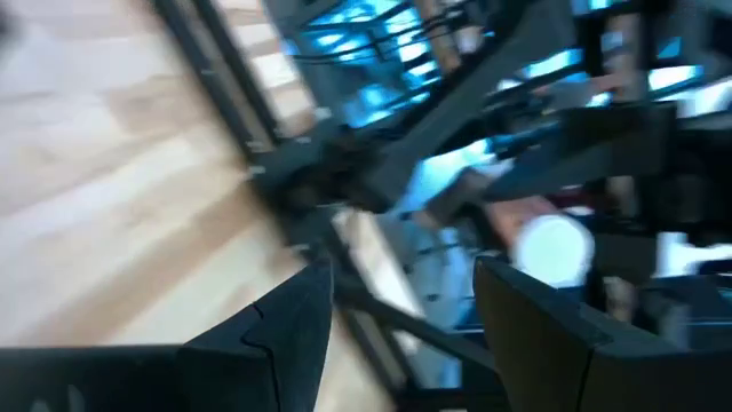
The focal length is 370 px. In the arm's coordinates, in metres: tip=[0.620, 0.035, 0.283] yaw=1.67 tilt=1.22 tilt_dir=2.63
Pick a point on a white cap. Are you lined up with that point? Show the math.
White cap: pixel (553, 252)
Where the gripper would land if lowered straight down: (32, 356)
Offset right in the image ≈ 0.049 m
Offset up in the image ≈ 0.016 m
Image right, in the arm's axes = (cos(yaw), sin(yaw)) = (cos(1.67), sin(1.67)) = (-0.099, 0.995)
Image up, in the arm's axes = (-sin(yaw), cos(yaw)) = (-0.995, -0.099)
Move = offset right · image right + offset up · image up = 0.049 · (-0.099, 0.995) + 0.016 · (-0.995, -0.099) = (-0.021, 0.047) m
New position = tip + move = (0.620, 0.035) + (-0.021, 0.047) = (0.599, 0.082) m
Length of the move = √((-0.021)² + 0.047²) = 0.051 m
Lined up (within 0.02 m)? 0.051 ≥ 0.02, so no
